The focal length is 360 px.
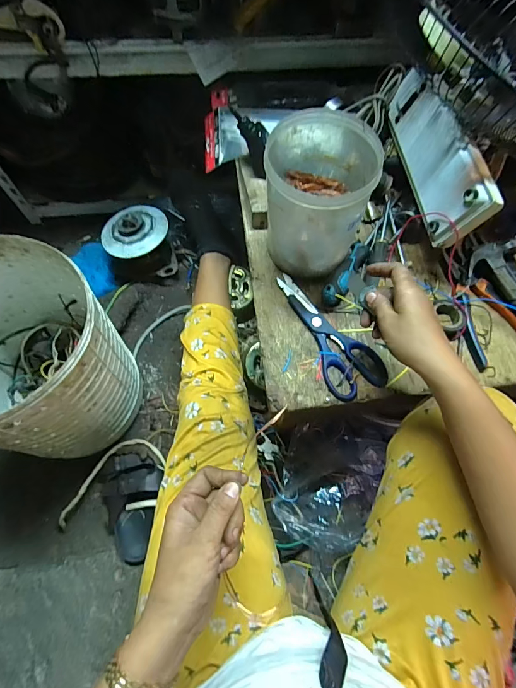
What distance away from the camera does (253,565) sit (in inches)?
17.95

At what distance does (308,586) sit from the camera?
2.173 ft

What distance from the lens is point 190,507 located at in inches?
12.24

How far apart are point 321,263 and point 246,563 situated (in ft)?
1.329

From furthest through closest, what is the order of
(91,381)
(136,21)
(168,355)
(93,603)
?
(168,355), (93,603), (136,21), (91,381)

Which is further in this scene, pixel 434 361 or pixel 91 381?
pixel 91 381

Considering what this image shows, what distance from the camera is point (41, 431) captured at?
0.484 metres

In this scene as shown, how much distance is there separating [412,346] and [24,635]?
2.615 feet

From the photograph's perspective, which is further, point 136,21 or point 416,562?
point 136,21

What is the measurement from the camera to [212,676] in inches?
14.77

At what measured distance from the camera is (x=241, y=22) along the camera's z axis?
58.1 centimetres

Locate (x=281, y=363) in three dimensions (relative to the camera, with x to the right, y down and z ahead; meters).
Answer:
(0.033, 0.026, 0.496)

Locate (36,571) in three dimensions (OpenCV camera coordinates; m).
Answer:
(-0.403, 0.414, 0.673)

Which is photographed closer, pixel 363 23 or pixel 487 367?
pixel 487 367

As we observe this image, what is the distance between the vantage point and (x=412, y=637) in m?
0.371

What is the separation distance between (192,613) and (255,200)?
0.510 m

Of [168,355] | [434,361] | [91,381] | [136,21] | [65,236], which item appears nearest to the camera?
[434,361]

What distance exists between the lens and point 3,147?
0.754 meters

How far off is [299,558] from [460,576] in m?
0.394

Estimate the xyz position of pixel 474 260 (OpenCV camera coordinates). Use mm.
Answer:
(315, -122, 516)

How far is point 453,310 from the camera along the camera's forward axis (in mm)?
515

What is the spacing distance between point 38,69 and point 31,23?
0.072 meters

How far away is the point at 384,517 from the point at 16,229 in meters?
1.081
